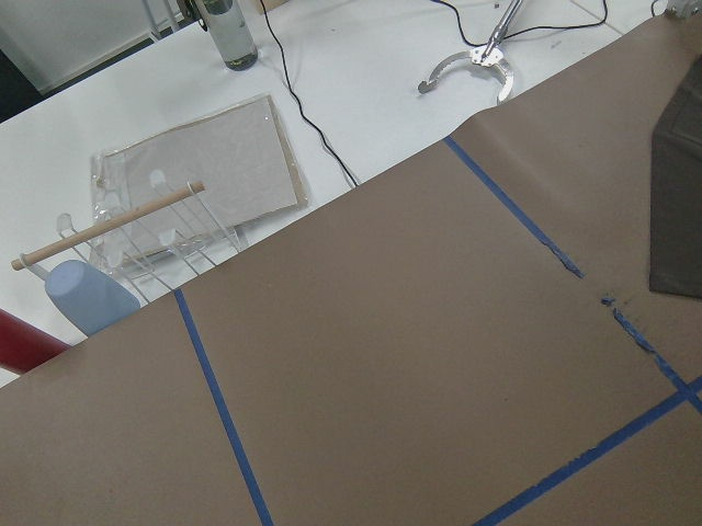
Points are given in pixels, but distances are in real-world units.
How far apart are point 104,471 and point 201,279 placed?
23.8cm

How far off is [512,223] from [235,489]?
419 mm

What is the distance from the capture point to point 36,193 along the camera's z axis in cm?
91.3

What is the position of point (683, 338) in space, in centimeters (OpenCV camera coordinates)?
(32.5, 7.1, 49.8)

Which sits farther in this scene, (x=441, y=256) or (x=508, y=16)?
(x=508, y=16)

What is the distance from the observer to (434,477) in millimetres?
481

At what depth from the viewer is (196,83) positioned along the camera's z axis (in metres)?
0.99

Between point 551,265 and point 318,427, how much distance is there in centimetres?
30.6

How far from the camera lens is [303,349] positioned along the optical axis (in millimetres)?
571

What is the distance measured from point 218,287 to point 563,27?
2.406 feet

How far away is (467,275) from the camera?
57.5cm

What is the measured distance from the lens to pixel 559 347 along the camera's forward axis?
516 millimetres

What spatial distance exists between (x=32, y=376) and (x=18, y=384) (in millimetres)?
19

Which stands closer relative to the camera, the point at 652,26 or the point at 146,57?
the point at 652,26

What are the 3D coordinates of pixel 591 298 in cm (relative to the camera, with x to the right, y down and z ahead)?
(25.2, 3.4, 53.5)

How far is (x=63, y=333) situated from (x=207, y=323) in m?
0.29

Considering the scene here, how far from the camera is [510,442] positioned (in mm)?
483

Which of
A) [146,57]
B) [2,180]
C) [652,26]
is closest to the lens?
[652,26]

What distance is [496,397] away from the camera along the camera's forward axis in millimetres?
505

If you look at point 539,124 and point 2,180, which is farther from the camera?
point 2,180

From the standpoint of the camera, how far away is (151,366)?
599 mm

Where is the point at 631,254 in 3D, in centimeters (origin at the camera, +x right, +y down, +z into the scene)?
(30.1, -1.2, 54.9)

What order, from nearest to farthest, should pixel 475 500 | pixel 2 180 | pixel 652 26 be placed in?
pixel 475 500
pixel 652 26
pixel 2 180
